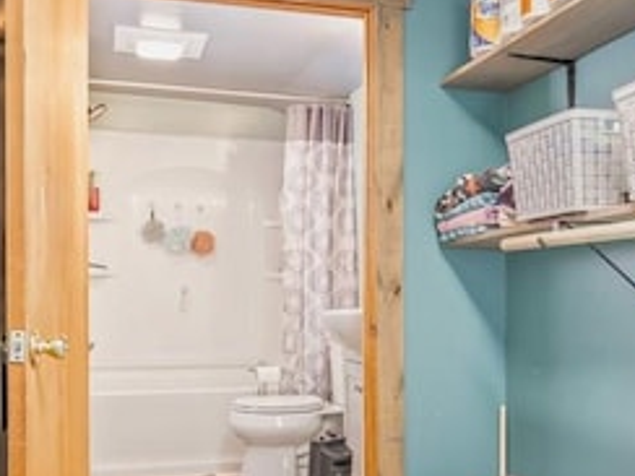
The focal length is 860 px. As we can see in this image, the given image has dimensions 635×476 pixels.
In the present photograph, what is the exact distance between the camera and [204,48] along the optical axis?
13.6 feet

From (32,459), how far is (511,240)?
129cm

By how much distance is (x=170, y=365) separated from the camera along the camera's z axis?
196 inches

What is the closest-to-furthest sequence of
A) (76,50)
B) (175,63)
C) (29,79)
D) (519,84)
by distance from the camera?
(29,79), (76,50), (519,84), (175,63)

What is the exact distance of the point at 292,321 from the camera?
482 cm

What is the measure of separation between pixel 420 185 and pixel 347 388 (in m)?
1.64

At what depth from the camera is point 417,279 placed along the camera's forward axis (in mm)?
2806

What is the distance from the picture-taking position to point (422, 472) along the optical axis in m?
2.77

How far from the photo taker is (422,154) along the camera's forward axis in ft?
9.30

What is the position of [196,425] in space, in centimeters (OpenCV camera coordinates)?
(-67, 106, 490)

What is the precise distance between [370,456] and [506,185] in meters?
1.02

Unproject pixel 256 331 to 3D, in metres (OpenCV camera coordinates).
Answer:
(-0.35, 0.56, 5.15)

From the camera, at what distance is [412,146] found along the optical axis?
2825mm

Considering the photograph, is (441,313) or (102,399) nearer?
(441,313)

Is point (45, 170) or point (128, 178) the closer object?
point (45, 170)

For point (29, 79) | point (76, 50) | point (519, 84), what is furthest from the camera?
point (519, 84)

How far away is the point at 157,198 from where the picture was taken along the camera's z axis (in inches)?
200

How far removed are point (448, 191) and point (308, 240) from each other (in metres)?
2.08

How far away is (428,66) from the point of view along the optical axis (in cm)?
284

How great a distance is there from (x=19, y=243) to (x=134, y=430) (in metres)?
3.41

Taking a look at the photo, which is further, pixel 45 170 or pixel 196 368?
pixel 196 368

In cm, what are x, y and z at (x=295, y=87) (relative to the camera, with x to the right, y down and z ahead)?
(-11, -85, 486)

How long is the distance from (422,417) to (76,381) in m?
1.09
